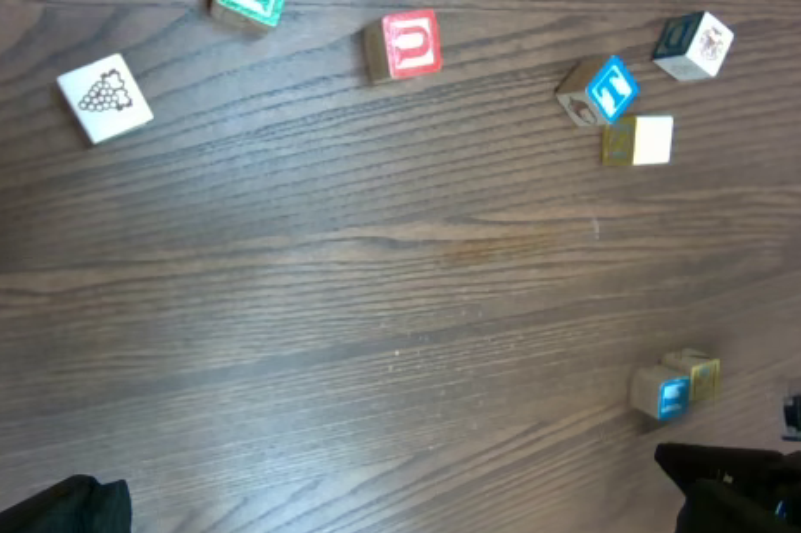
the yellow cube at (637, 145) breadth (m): 0.030
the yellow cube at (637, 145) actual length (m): 0.042
